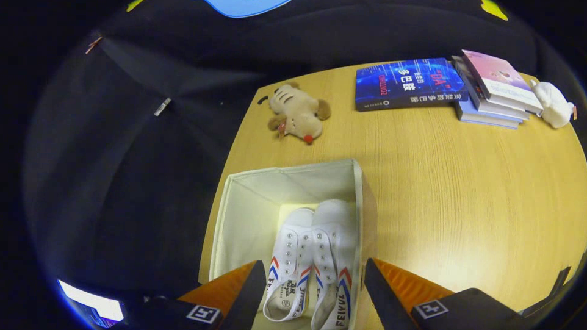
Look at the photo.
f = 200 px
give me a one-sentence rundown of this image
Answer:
A gripper with orange-and-black fingers is over a light wood table holding an open pale box with a pair of white shoes in it, plus plush toys and some books toward the back.
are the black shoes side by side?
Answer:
yes, but they're white
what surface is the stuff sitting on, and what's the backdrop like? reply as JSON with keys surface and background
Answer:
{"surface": "light wood-grain tabletop", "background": "black"}
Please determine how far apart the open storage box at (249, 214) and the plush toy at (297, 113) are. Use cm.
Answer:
29.4 centimeters.
